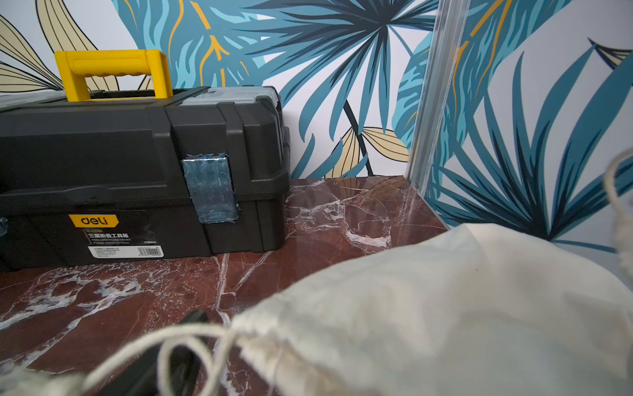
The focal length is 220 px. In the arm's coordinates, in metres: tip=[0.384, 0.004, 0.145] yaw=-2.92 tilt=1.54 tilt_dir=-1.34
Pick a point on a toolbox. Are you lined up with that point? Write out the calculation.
Toolbox: at (137, 175)
Spot straight below the gripper: below the image
Gap right in the image ≈ -0.189 m
Gap up in the image ≈ 0.157 m
Image right, in the arm's axes = (cos(yaw), sin(yaw)) = (cos(-2.92), sin(-2.92)) = (-0.976, -0.220)
Image up, in the arm's axes = (-sin(yaw), cos(yaw)) = (0.220, -0.976)
Move = gap right × image right + gap up × image up = -0.189 × (-0.976, -0.220) + 0.157 × (0.220, -0.976) = (0.219, -0.112) m
Target = tip + move = (0.384, 0.004) + (0.219, -0.112) = (0.603, -0.108) m
Distance to move = √(0.219² + (-0.112)²) = 0.246 m
Lined up (within 0.02 m)? 0.246 ≥ 0.02, so no
